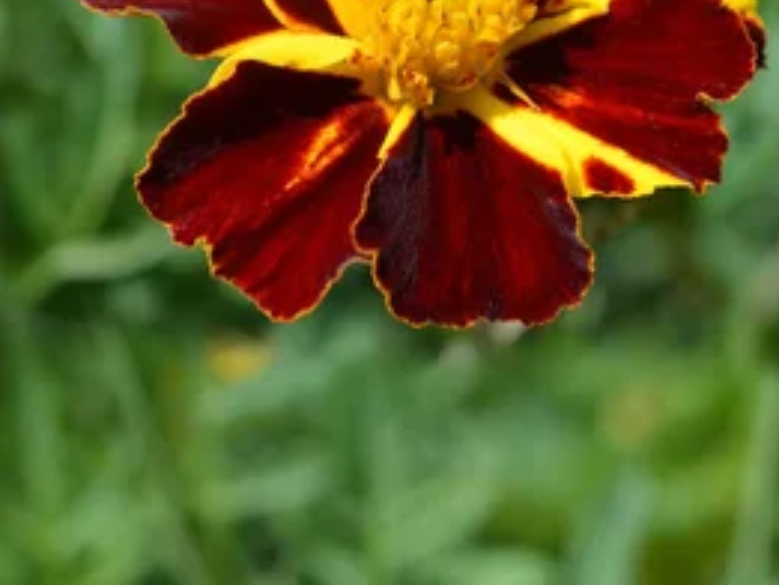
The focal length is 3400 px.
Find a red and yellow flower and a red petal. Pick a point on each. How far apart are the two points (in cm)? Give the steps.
Red and yellow flower: pixel (425, 31), depth ≈ 19.9 cm
Red petal: pixel (270, 180), depth ≈ 19.3 cm
Gap across the image ≈ 1.2 cm
Depth gap = 19.9 - 19.3 = 0.6 cm
Straight-line distance = sqrt(gap across the image^2 + depth gap^2) = sqrt(1.2^2 + 0.6^2) = 1.3 cm
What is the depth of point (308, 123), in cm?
19.7
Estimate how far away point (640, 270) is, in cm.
31.4
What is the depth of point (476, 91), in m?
0.20
